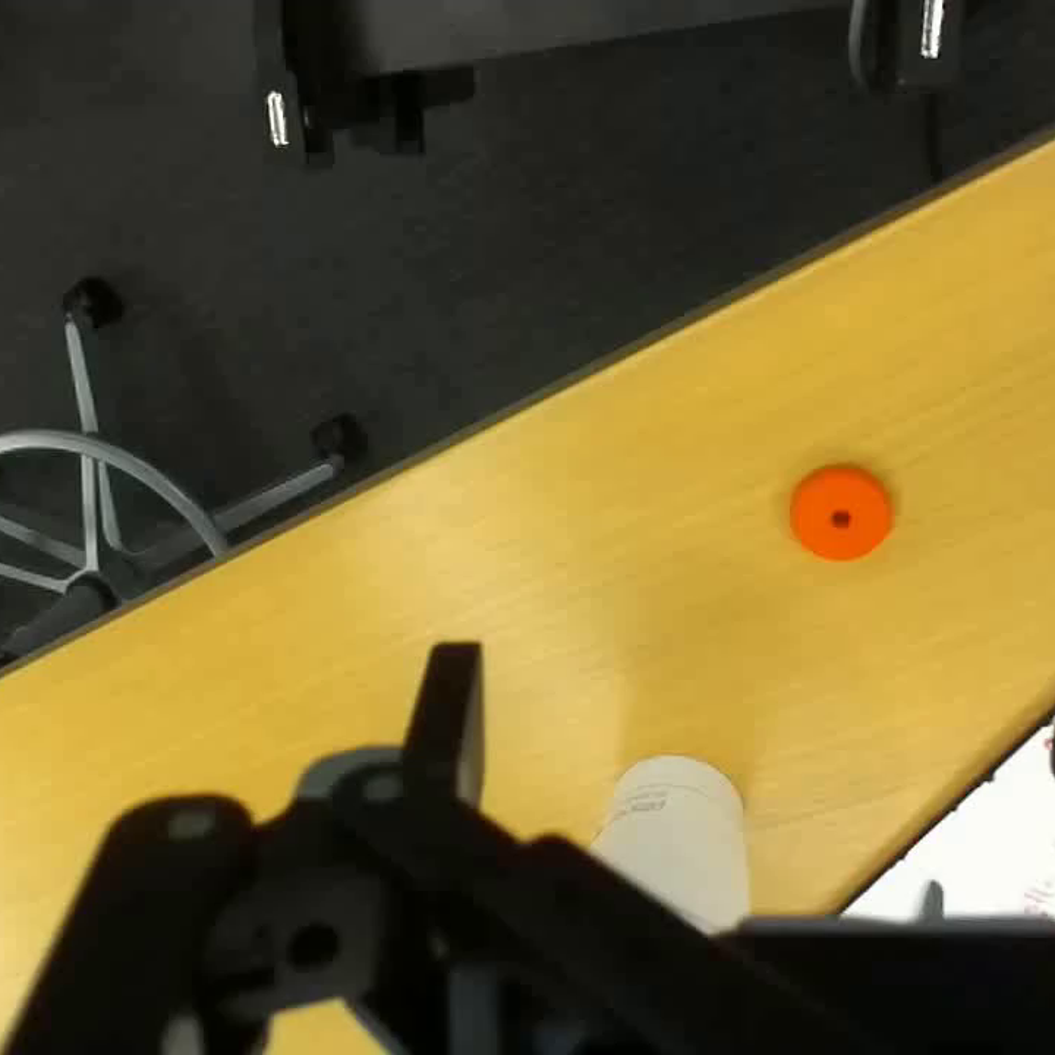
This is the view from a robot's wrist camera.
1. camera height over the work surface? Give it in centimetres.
39.2 cm
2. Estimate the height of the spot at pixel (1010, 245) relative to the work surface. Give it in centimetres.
0.0 cm
